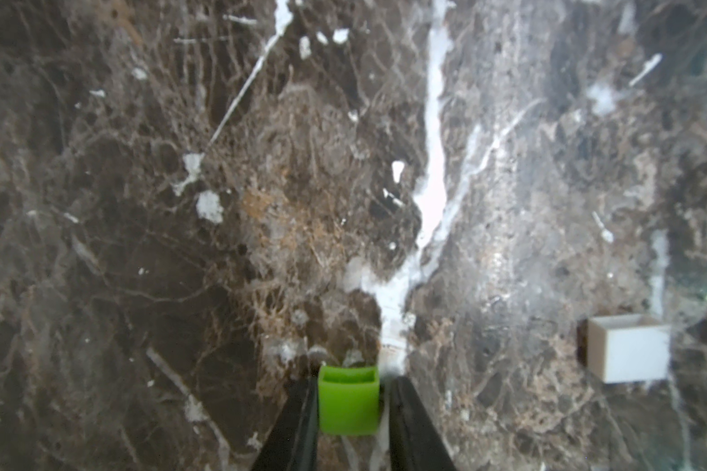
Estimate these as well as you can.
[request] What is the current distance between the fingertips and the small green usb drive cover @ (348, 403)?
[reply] About 0.5 centimeters from the small green usb drive cover @ (348, 403).
